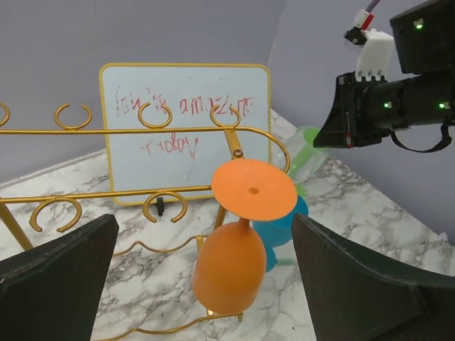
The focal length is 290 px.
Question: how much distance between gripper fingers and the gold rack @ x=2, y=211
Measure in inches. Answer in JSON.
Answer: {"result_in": 9.6}

